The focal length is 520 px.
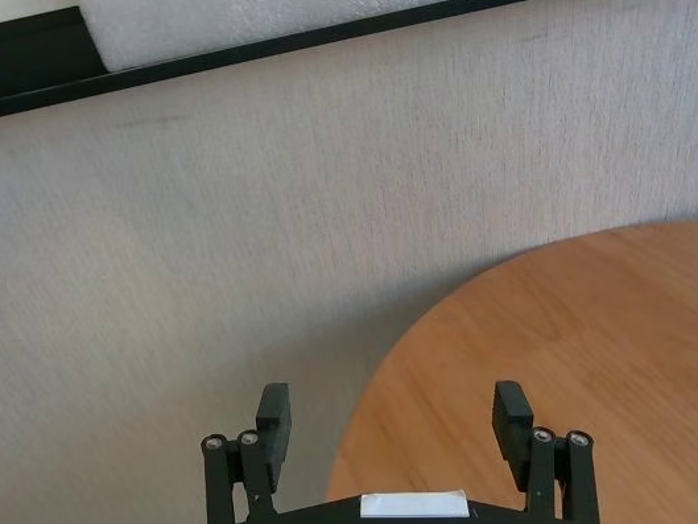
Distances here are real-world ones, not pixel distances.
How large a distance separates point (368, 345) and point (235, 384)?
0.516ft

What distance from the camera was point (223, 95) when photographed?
41.1 cm

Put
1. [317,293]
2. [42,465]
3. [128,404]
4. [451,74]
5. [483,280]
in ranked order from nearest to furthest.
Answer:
[451,74] < [483,280] < [317,293] < [128,404] < [42,465]

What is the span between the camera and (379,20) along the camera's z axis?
36.3 centimetres

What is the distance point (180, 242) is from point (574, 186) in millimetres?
376

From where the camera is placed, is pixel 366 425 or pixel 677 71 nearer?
pixel 366 425

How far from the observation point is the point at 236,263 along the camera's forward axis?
0.499 metres

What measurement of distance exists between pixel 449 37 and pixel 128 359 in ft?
1.456

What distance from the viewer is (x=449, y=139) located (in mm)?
450

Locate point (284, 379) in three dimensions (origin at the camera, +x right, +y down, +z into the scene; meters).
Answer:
(-0.073, 0.133, 0.589)

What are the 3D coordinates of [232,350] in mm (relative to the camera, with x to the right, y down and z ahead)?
(-124, 95, 558)

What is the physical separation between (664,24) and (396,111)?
0.752ft

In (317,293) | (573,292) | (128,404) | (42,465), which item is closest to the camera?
(573,292)

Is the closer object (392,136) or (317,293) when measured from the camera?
(392,136)

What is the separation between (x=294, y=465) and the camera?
67.6 centimetres

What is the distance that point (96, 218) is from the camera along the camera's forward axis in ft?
1.501

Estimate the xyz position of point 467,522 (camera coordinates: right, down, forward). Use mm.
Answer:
(24, 53, 104)

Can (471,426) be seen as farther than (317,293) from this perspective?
No

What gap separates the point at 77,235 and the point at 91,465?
0.330 metres

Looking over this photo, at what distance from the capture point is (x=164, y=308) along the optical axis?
519 millimetres

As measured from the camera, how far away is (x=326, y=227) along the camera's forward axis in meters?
0.487

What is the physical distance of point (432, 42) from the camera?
0.404 metres

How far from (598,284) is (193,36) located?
0.391 metres
